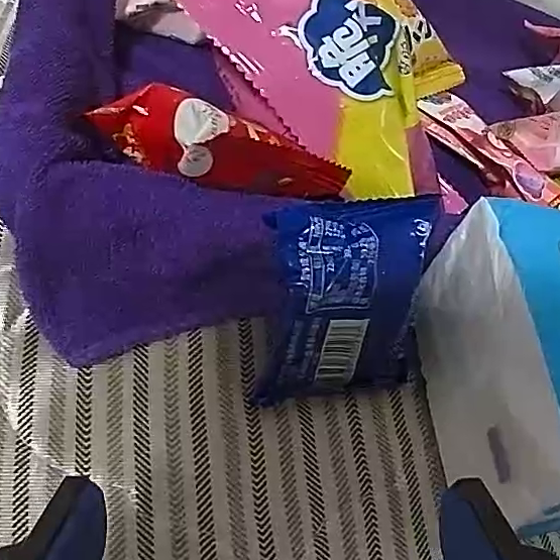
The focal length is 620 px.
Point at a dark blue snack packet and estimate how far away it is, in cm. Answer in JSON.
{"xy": [345, 300], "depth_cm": 16.5}
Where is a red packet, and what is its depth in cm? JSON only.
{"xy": [204, 138], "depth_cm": 14.5}
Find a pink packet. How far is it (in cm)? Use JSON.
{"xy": [264, 32], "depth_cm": 16.4}
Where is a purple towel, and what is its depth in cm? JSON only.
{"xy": [103, 234], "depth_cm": 15.0}
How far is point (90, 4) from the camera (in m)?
0.20
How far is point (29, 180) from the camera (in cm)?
14.5
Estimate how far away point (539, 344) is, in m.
0.14
